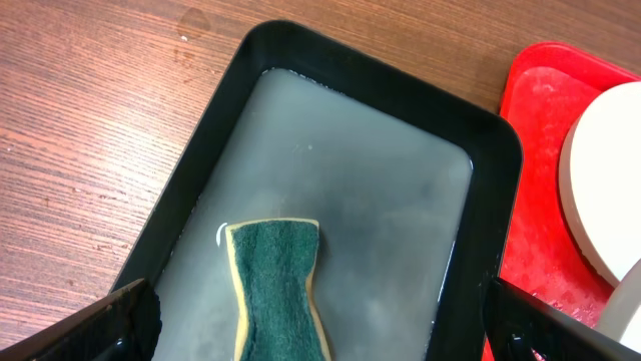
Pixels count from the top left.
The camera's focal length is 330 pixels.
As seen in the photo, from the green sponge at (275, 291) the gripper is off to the right.
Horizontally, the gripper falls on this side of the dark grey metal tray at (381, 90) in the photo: left
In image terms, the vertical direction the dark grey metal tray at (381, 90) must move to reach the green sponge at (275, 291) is down.
